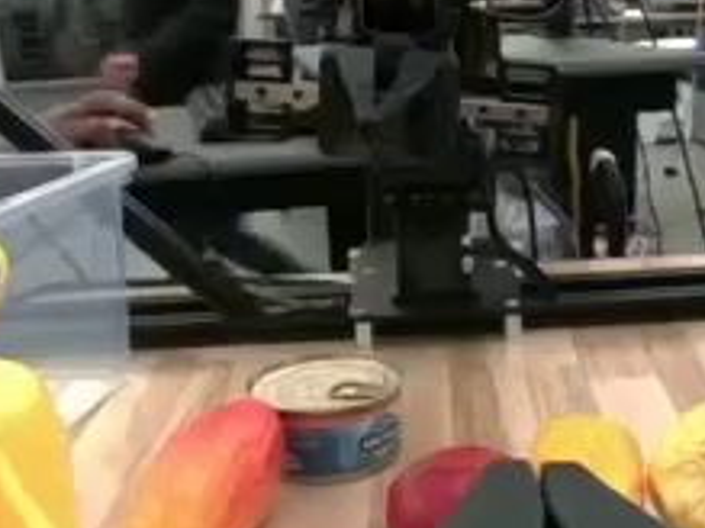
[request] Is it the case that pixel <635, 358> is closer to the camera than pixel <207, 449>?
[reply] No.
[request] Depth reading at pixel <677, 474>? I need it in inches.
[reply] About 16.8 inches.
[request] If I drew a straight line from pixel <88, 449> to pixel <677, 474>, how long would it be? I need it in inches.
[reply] About 13.4 inches.
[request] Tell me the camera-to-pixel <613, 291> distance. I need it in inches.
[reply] About 31.3 inches.
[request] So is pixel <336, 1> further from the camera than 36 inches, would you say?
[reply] No.
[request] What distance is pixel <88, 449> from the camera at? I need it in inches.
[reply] About 24.0 inches.
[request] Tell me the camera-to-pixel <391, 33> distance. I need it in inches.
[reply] About 23.4 inches.
